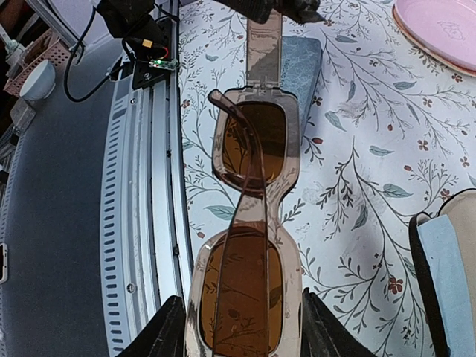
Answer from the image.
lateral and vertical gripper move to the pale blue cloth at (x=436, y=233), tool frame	right 166 mm, then down 27 mm
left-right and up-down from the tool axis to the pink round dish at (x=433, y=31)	right 282 mm, then up 172 mm
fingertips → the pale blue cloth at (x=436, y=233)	180 mm
